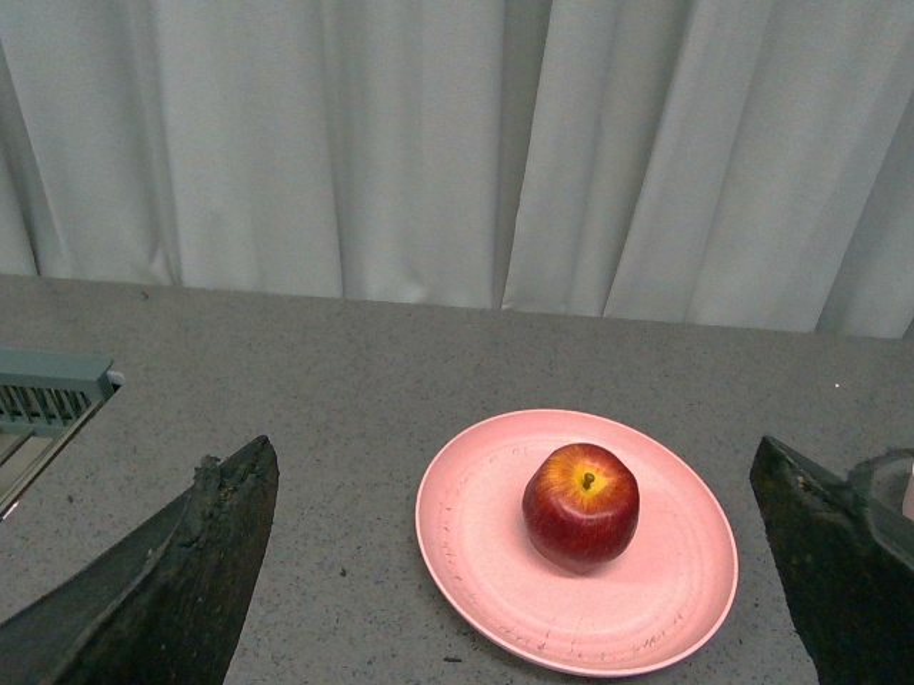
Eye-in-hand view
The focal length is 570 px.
grip width for the apple (centimetres): 7.5
straight-line distance the apple at pixel [583, 507] to the grey vented fixture at pixel [50, 394] (centimetres): 54.9
camera-to-grey vented fixture distance (centimetres): 58.4
